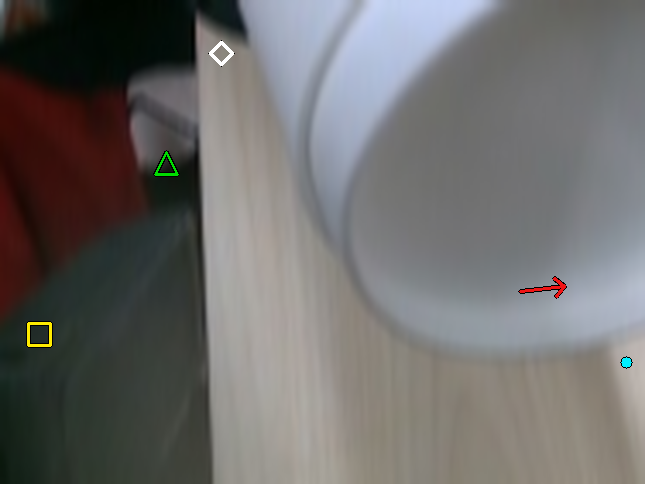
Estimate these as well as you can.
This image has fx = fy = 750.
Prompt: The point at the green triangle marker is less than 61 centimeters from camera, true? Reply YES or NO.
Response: YES

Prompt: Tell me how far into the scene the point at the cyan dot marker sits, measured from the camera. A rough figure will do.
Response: 18 centimeters

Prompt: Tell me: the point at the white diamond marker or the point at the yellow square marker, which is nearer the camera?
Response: the point at the yellow square marker

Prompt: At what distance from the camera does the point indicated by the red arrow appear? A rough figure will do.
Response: 9 centimeters

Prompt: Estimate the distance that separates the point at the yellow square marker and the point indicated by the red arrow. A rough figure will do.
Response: 6 centimeters

